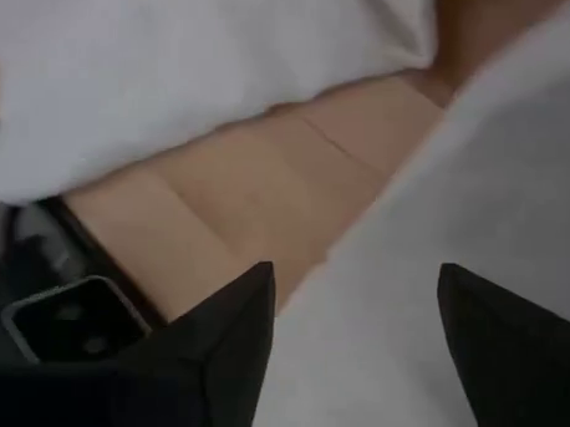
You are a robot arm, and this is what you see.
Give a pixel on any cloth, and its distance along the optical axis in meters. column 566, row 166, 0.105 m
